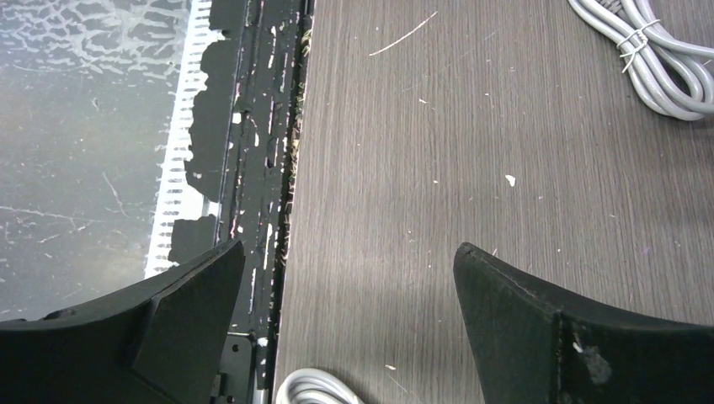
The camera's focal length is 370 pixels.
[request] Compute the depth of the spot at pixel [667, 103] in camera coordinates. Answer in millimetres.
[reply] 282 mm
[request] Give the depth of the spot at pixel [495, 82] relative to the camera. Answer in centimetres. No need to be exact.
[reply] 33 cm
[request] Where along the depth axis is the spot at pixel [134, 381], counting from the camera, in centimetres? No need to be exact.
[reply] 8 cm
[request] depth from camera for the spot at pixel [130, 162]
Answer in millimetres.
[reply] 369 mm
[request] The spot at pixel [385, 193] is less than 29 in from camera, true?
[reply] yes
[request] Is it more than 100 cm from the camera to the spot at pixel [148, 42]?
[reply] no
